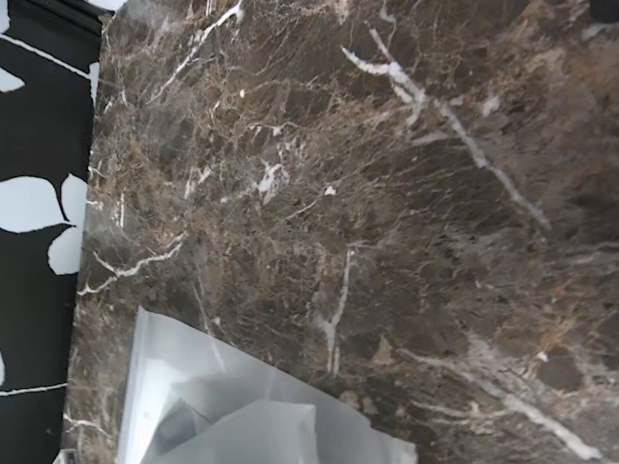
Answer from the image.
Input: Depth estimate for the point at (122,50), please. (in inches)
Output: 22.1 in
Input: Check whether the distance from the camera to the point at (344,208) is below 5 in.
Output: no
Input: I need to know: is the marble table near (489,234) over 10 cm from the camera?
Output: yes
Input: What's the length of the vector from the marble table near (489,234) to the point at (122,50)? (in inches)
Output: 20.5 in
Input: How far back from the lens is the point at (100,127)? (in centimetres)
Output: 58.2 cm
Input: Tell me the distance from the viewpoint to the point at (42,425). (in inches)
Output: 22.6 in
